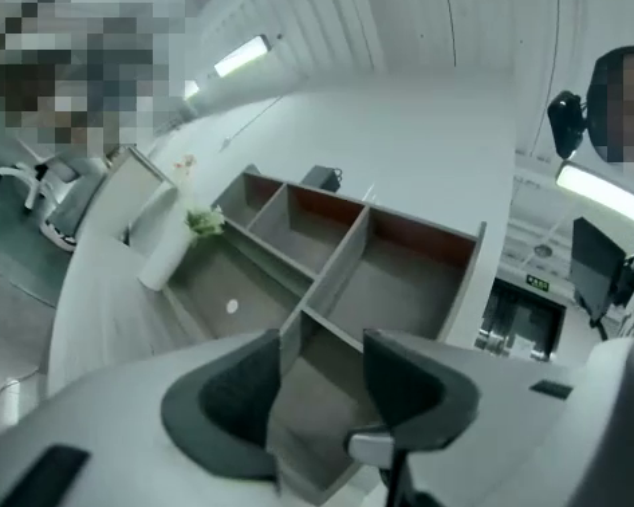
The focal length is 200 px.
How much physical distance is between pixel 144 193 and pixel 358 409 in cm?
159.3

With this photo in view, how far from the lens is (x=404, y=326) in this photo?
0.435m

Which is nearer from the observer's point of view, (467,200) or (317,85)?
(467,200)

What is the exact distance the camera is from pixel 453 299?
41.1cm

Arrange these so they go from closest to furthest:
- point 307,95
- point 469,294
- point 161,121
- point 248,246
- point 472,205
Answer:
point 469,294 → point 472,205 → point 248,246 → point 307,95 → point 161,121

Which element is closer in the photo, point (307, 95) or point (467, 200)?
point (467, 200)

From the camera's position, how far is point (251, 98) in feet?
7.281

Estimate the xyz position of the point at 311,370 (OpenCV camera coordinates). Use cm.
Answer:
(-1.4, 28.9, 46.7)

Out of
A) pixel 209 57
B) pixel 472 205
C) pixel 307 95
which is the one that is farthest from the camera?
pixel 209 57

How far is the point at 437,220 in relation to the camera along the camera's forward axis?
0.521m

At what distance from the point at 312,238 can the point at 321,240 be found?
0.032 meters

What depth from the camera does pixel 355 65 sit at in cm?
138.6

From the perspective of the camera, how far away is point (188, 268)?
796 mm

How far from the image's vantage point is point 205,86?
275.2cm

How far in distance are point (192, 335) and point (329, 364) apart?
0.386m

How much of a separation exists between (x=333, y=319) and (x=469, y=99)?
1206 millimetres

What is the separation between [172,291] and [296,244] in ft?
1.628

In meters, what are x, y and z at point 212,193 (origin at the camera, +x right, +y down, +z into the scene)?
(-0.655, -0.362, 1.151)

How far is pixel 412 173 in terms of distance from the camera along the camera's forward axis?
0.634 metres

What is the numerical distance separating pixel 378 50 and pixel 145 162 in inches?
71.71

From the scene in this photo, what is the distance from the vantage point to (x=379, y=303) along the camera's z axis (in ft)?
1.570

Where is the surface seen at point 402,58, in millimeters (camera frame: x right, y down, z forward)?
(669, -1511, 1086)

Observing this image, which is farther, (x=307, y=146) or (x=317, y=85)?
(x=317, y=85)
